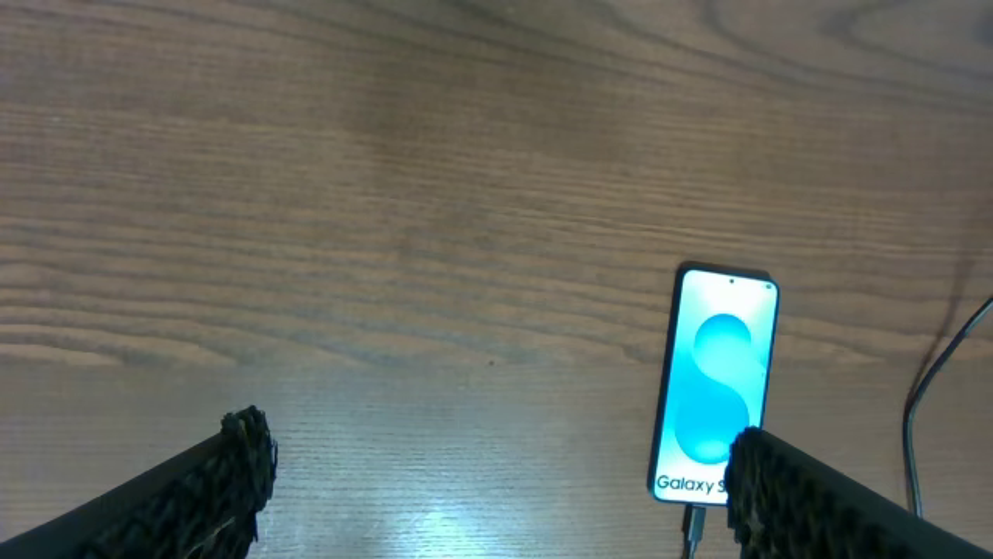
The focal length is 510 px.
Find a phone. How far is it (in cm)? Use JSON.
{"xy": [725, 297], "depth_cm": 34.2}
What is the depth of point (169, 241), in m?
0.288
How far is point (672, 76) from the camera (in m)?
0.346
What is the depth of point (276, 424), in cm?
29.9
